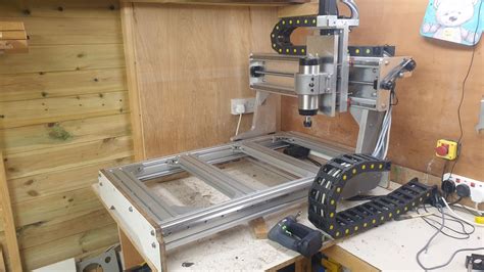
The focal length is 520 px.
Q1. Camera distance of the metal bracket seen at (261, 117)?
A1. I'd estimate 2407 millimeters.

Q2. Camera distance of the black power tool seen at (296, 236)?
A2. I'd estimate 1566 millimeters.

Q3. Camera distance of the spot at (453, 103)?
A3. I'd estimate 1807 millimeters.

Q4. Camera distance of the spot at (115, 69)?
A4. I'd estimate 2147 millimeters.

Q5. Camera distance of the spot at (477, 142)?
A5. I'd estimate 1759 millimeters.

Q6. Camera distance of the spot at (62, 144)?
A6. I'd estimate 2099 millimeters.

